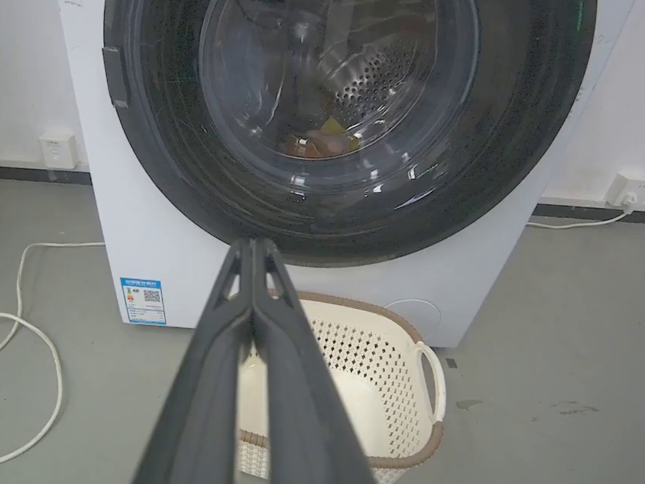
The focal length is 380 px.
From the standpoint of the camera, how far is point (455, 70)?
45.1 centimetres

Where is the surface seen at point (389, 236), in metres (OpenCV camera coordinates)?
(0.086, -0.007, 0.514)

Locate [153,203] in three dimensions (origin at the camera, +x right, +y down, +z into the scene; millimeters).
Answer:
(-239, -55, 503)

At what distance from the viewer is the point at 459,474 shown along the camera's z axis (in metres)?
0.588

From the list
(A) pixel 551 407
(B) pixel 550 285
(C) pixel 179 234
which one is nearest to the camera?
(C) pixel 179 234

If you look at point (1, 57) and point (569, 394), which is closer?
point (569, 394)

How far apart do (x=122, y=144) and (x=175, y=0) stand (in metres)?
0.188

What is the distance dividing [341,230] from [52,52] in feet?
3.055

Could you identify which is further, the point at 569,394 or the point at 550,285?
the point at 550,285

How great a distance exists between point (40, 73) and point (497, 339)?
1280 mm

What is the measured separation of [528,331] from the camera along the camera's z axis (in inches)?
33.48

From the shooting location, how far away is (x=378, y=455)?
0.566 metres

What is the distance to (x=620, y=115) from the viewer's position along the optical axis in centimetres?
109.1

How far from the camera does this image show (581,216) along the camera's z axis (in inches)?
49.59

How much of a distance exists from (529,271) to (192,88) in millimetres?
924

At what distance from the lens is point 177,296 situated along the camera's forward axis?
61.4 cm

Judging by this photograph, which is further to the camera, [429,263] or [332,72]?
[429,263]

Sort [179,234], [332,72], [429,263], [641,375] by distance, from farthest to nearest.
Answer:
[641,375], [429,263], [179,234], [332,72]

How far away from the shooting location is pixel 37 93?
2.955 ft

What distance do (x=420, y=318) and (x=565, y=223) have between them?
80.0cm

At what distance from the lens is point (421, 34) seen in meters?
0.433

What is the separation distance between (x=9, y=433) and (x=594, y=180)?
4.990 ft

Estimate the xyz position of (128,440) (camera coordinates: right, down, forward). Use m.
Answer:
(-0.285, 0.296, 0.522)
